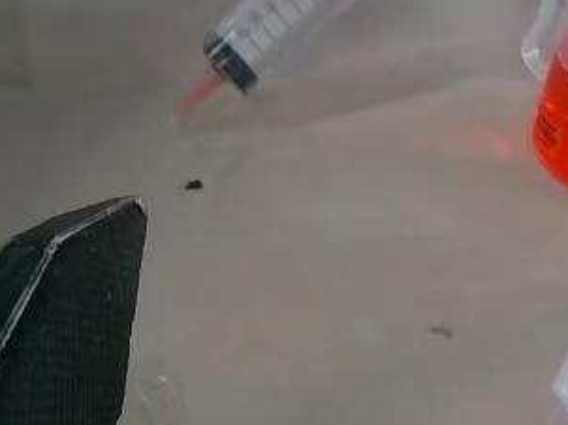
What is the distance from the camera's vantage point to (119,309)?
9.2cm

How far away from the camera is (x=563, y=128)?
0.336 meters

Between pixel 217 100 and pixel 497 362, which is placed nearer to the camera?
pixel 497 362

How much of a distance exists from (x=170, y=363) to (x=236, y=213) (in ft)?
0.269

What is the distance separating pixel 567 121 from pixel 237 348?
0.182 meters

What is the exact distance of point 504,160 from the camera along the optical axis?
1.188 feet

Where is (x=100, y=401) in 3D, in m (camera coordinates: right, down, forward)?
(-0.020, 0.021, 0.084)

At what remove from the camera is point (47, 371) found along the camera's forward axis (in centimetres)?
7.3

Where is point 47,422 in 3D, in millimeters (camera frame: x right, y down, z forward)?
(-22, 20, 72)

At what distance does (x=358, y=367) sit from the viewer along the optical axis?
0.271m

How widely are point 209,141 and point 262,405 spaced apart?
145 millimetres

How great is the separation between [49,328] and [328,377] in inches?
7.99

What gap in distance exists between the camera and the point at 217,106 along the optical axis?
1.239 feet

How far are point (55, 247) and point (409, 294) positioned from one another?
0.236 metres

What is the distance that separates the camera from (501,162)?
0.362 m

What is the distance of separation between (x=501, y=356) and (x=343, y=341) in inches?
2.33

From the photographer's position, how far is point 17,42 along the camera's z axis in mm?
413

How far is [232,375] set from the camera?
26.6 centimetres

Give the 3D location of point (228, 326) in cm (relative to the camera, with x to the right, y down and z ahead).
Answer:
(-2.1, 4.2, 28.2)
